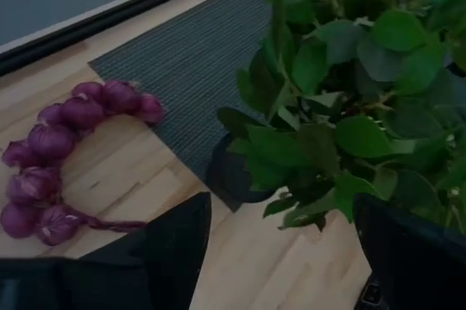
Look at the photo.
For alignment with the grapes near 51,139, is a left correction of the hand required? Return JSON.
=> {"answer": true}
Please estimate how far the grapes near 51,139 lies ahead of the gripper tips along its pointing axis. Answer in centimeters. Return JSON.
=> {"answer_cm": 23.0}
